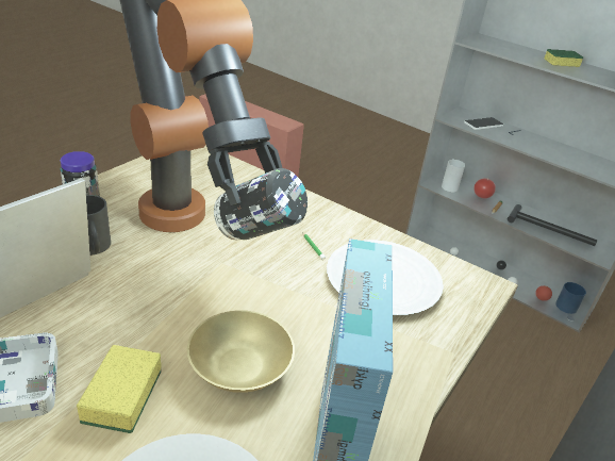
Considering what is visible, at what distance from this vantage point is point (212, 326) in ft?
2.813

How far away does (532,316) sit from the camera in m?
2.138

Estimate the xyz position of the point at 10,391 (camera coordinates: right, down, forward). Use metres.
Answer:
(-0.397, 0.215, 0.757)

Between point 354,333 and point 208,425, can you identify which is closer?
point 354,333

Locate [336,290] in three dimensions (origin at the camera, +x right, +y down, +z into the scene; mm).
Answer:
(50, 103, 979)

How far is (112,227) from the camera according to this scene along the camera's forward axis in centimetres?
108.7

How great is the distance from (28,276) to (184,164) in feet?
1.095

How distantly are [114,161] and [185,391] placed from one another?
2192mm

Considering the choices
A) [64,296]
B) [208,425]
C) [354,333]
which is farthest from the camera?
[64,296]

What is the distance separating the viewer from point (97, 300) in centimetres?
91.9

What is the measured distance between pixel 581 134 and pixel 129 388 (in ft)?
5.974

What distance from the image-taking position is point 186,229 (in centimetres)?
109.7

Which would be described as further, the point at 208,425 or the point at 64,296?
the point at 64,296

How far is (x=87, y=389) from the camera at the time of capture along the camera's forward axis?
73.3 cm

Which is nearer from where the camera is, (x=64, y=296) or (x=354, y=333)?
(x=354, y=333)

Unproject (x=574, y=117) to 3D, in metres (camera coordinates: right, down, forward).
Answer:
(0.935, -0.396, 1.995)

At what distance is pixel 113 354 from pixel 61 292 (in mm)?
207

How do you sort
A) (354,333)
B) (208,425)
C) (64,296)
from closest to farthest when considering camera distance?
(354,333) → (208,425) → (64,296)

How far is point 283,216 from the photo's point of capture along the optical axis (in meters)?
0.788

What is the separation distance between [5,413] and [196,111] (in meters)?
0.564

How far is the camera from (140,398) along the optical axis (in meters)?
0.739

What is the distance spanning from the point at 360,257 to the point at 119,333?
433 millimetres

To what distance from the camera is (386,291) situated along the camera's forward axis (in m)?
0.595
